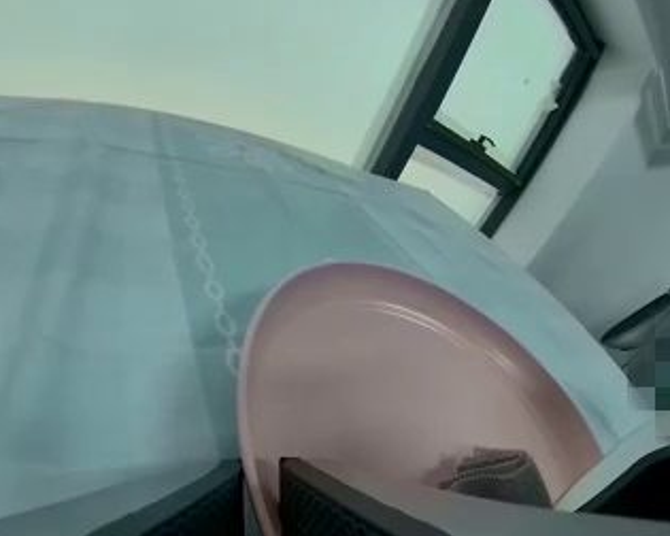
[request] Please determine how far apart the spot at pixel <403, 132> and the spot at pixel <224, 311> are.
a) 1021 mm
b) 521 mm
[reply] a
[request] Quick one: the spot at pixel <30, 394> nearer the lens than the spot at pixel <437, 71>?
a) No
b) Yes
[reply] b
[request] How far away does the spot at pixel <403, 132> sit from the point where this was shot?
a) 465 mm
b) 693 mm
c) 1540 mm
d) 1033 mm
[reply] d
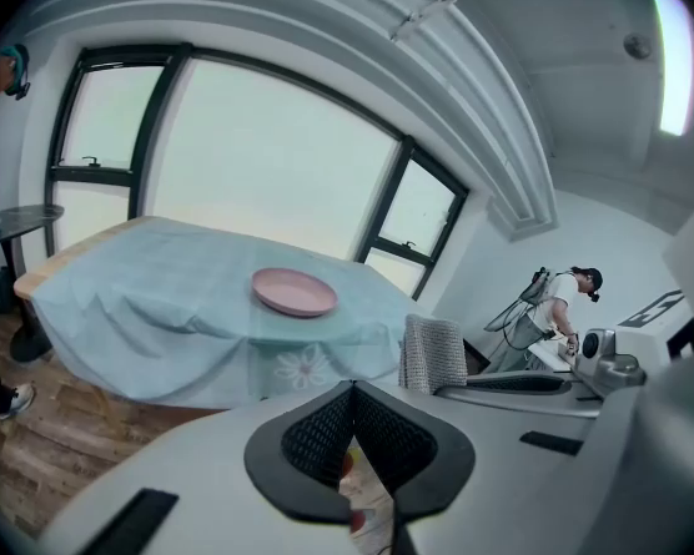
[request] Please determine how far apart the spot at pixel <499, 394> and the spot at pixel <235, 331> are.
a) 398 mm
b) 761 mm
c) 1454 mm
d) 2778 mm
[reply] a
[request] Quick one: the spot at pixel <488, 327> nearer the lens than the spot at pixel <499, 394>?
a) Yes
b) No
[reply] b
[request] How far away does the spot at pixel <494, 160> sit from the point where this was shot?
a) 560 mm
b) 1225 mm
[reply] b
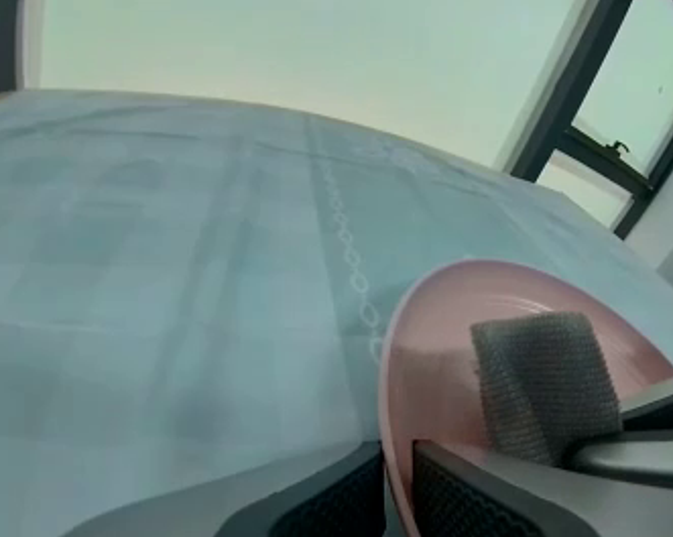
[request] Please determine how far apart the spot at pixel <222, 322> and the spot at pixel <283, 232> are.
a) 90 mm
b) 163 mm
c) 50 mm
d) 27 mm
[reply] a
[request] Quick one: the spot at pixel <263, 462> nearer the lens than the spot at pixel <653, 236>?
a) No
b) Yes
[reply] b
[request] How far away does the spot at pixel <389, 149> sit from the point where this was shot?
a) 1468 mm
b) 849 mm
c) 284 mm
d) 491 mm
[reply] d
